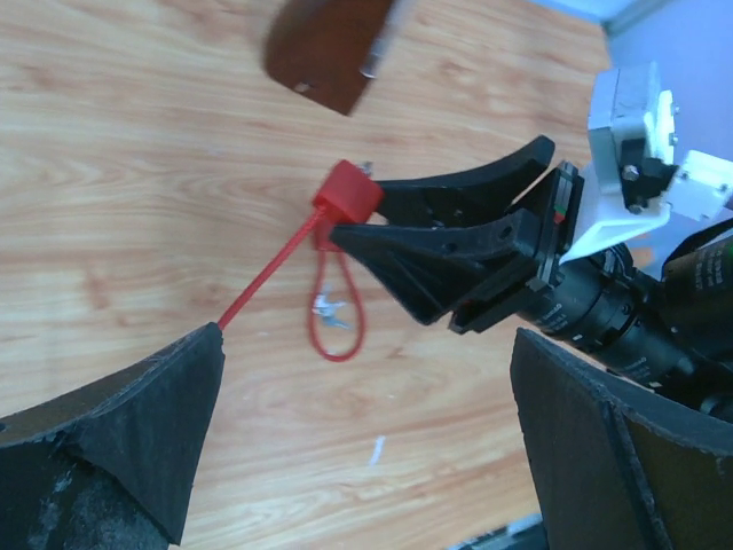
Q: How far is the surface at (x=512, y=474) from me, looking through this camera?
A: 0.558 m
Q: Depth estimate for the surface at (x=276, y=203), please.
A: 0.485 m
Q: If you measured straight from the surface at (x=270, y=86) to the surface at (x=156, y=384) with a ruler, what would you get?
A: 0.462 m
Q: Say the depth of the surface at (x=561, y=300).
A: 0.251 m
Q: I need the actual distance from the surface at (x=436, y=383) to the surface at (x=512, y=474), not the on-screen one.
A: 0.145 m
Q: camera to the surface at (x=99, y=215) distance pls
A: 0.405 m
